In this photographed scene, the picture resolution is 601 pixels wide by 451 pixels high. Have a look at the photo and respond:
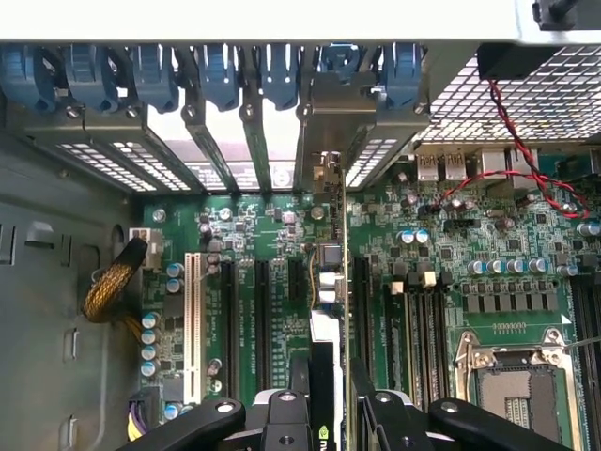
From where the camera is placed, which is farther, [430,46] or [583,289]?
[583,289]

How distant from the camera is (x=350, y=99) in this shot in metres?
0.131

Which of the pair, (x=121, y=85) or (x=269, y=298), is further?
(x=269, y=298)

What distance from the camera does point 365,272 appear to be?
0.232m

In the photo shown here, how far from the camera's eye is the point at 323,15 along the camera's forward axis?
9.3 cm

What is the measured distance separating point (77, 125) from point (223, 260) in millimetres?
121

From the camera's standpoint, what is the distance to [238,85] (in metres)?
0.125

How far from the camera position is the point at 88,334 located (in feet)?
0.599

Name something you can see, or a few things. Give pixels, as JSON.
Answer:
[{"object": "gpu", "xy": [331, 282]}]

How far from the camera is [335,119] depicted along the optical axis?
0.436 feet

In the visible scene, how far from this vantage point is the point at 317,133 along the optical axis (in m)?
0.143

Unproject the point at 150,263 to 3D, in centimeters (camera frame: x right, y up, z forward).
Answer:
(-8.8, -2.0, 21.7)

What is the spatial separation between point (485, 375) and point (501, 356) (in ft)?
0.052

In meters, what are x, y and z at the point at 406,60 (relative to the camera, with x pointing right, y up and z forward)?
(0.034, 0.054, 0.118)

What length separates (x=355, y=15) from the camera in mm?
93

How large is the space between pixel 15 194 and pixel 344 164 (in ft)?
0.440

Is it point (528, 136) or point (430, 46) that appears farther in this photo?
point (528, 136)

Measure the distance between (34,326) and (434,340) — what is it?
210 millimetres
